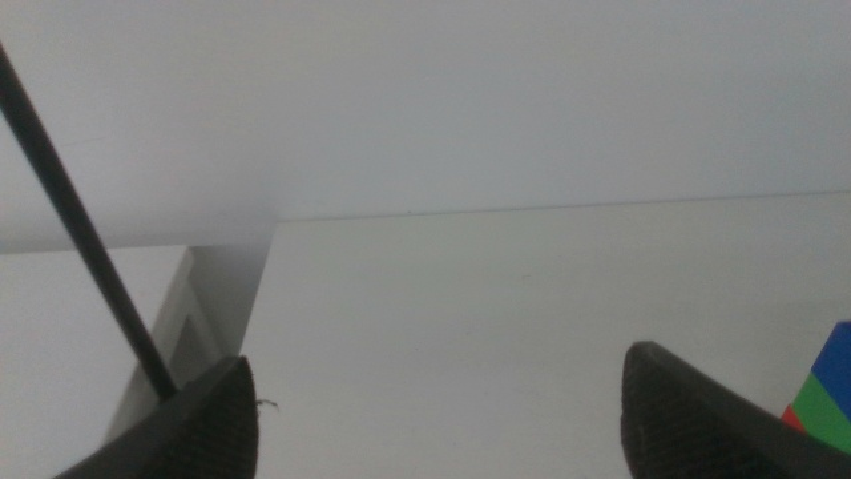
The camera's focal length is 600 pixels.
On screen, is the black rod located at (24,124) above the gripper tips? Yes
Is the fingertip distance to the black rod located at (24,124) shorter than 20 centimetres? No
